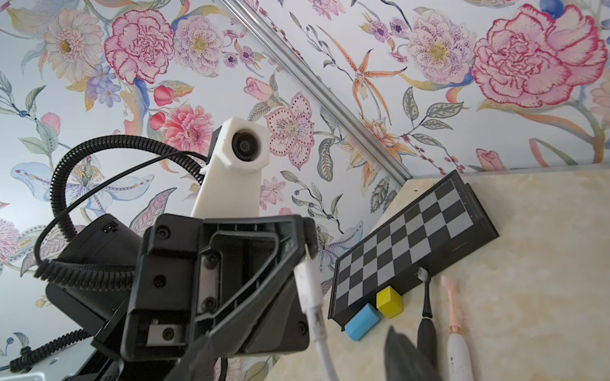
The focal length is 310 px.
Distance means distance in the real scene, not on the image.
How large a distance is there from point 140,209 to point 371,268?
1.706 ft

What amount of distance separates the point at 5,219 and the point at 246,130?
72.1 centimetres

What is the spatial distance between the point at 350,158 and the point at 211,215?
0.655 meters

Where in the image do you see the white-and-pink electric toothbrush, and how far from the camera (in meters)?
(460, 360), 0.358 meters

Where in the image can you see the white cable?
(312,298)

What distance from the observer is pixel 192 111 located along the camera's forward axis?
727mm

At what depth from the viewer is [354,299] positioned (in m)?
0.552

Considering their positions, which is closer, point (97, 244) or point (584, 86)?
point (97, 244)

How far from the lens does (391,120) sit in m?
0.680

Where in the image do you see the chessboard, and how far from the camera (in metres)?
[409,245], 0.524 metres

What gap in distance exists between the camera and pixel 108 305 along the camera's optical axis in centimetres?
19.7

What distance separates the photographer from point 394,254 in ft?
1.787

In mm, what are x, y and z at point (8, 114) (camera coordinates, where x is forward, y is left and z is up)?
(627, 617, 147)

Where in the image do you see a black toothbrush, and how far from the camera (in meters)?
[426, 332], 0.407 meters

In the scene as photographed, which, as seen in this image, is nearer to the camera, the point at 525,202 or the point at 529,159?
the point at 525,202

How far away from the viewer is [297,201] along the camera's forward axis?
779mm

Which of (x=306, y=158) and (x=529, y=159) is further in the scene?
(x=306, y=158)

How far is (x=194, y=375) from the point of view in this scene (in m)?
0.085

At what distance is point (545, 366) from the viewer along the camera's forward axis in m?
0.298

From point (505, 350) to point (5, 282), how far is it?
0.873 meters

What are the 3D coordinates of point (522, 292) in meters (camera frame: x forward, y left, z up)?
(0.362, -0.252, -0.109)
